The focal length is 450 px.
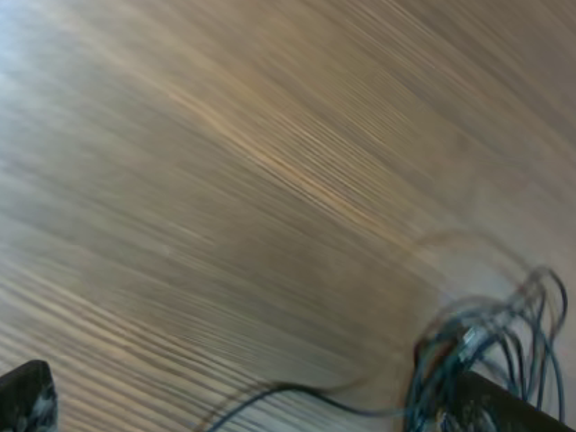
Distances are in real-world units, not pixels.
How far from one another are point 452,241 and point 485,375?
0.13 m

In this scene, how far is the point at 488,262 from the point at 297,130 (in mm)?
191

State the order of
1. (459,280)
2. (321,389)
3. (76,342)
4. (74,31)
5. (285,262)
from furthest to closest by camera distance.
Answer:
1. (459,280)
2. (321,389)
3. (285,262)
4. (76,342)
5. (74,31)

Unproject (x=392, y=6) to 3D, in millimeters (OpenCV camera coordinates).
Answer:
(68, -136, 300)

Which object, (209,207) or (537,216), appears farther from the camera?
(537,216)

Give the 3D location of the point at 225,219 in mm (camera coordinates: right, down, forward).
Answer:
(-40, 2, 281)

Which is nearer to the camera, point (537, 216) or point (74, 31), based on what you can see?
point (74, 31)

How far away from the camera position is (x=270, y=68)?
27.8 centimetres

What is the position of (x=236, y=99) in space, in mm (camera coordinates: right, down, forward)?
(-32, -71, 272)

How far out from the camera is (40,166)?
239 mm

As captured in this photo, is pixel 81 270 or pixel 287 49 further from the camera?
pixel 287 49

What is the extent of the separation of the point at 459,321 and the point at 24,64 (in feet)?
1.13

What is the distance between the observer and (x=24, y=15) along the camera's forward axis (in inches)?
8.93

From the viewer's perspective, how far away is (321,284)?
1.024 ft

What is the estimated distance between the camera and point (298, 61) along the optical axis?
283 millimetres

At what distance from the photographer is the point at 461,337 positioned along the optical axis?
364 millimetres

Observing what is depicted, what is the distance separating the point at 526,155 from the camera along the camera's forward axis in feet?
1.18

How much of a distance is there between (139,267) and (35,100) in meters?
0.11

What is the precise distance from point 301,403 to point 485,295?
0.17 m

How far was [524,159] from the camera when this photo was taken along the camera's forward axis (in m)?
0.36

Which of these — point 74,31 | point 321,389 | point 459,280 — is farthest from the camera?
point 459,280

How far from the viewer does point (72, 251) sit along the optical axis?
251mm

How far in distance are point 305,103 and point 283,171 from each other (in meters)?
0.04
